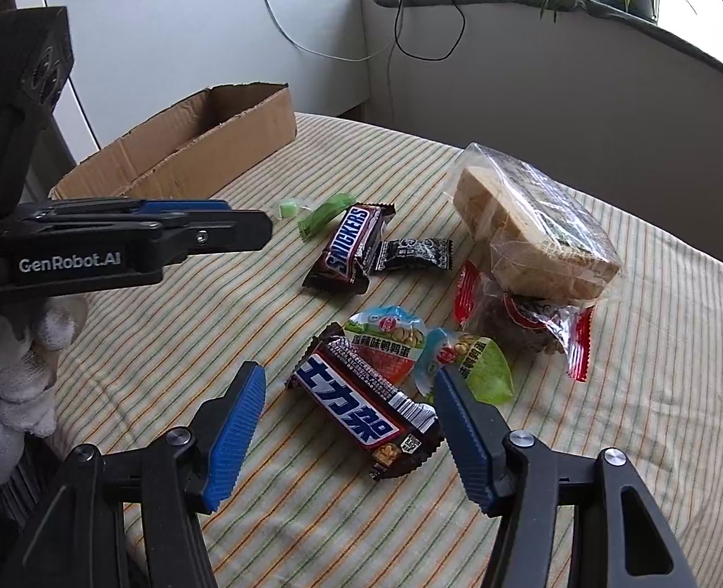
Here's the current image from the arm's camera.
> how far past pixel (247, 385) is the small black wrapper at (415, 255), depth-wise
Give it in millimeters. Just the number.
112
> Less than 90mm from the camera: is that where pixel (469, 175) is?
No
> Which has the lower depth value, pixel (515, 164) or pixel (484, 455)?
pixel (484, 455)
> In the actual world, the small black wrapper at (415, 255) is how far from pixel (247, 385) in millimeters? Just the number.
142
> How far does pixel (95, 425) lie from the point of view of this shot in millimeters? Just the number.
153
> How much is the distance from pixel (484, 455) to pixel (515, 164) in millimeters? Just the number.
188
